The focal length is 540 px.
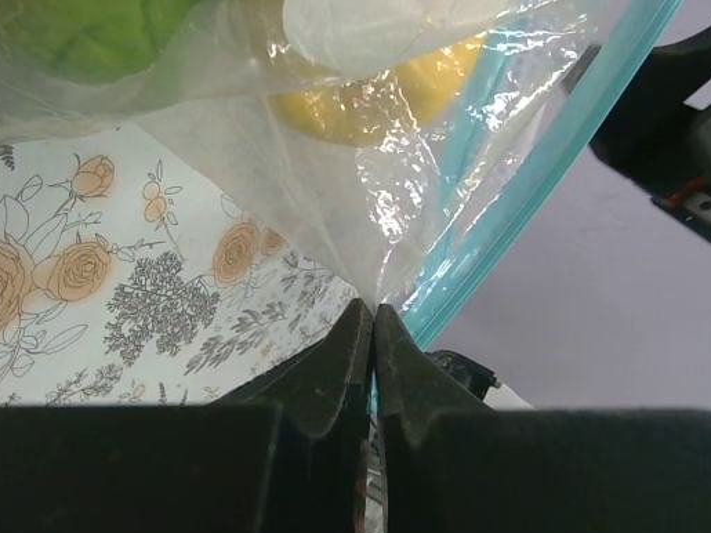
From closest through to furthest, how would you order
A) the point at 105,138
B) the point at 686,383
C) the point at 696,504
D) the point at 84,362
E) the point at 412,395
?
the point at 696,504 < the point at 412,395 < the point at 105,138 < the point at 84,362 < the point at 686,383

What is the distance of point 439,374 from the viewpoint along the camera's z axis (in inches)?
3.62

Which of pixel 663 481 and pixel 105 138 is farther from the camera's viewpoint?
pixel 105 138

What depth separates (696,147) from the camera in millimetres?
170

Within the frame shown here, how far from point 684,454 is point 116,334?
0.264 meters

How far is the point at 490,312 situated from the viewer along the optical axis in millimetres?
817

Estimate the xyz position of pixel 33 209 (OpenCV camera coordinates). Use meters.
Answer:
(-0.115, -0.020, 0.195)

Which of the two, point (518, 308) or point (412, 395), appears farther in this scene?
point (518, 308)

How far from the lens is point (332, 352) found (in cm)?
10.3

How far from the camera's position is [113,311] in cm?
25.1

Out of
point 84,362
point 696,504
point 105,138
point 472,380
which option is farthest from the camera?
point 472,380

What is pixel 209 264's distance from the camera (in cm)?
30.3

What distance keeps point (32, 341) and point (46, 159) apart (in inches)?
2.91

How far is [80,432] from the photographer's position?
33mm

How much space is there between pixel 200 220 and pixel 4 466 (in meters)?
0.259

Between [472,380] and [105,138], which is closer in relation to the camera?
[105,138]

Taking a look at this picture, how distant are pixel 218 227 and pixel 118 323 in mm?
73

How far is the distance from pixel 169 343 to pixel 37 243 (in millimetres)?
109

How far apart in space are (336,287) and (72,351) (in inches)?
10.69

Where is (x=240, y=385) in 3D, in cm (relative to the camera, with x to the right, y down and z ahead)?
(-8.0, 8.3, 38.5)

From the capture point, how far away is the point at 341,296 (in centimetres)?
50.7

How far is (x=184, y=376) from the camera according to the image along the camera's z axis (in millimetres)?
323

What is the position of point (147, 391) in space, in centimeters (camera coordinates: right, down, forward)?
(-11.2, 6.7, 29.7)
